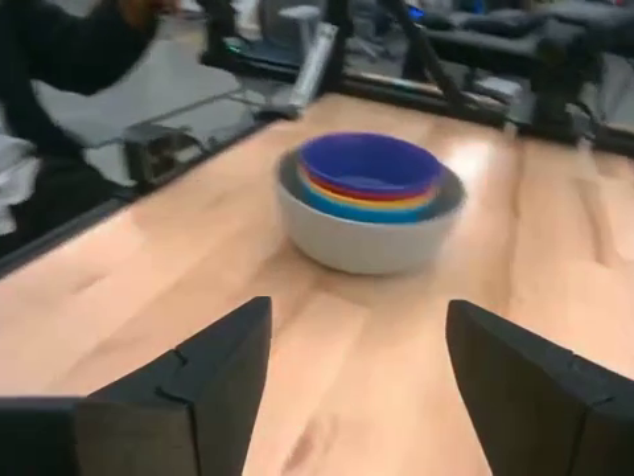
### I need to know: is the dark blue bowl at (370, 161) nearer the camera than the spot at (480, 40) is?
Yep.

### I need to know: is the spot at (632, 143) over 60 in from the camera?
Nope.

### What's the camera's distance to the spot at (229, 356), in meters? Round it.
About 0.07 m.

